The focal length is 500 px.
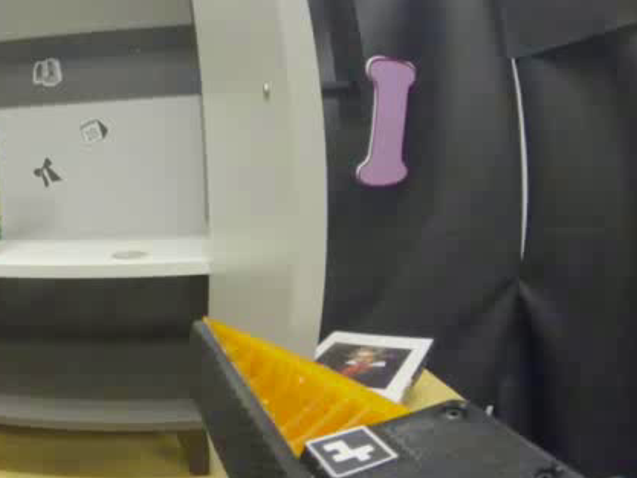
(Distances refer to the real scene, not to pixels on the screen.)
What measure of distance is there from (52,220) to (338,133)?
1.971 ft

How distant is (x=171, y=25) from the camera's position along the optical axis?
2.078 feet

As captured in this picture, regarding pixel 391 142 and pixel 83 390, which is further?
pixel 391 142

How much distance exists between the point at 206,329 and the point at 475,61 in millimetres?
1119

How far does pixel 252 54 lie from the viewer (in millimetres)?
246

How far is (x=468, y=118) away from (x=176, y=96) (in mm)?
729

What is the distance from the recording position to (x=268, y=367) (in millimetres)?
138

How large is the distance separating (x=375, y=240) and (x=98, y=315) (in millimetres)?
617

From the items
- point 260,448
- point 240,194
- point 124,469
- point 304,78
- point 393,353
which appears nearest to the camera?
point 260,448

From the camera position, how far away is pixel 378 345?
75.5 cm

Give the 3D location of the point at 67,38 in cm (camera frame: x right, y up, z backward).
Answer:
(-34.7, 33.2, -58.5)

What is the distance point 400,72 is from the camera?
1016 mm

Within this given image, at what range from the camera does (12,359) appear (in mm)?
610

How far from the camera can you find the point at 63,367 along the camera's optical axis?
0.621 meters

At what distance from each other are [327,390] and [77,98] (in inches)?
25.87

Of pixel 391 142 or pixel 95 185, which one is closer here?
pixel 95 185

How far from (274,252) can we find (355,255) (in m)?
0.865

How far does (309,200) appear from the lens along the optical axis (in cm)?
20.9

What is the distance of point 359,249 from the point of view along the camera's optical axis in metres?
1.103

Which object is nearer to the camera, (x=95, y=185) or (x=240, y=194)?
(x=240, y=194)

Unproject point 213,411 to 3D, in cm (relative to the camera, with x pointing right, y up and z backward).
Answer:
(-2.5, -5.7, -13.5)

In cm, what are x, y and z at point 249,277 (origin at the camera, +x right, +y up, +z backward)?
(-4.1, -2.6, -29.8)

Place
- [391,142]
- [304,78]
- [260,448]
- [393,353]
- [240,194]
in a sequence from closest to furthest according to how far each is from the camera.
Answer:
[260,448], [304,78], [240,194], [393,353], [391,142]
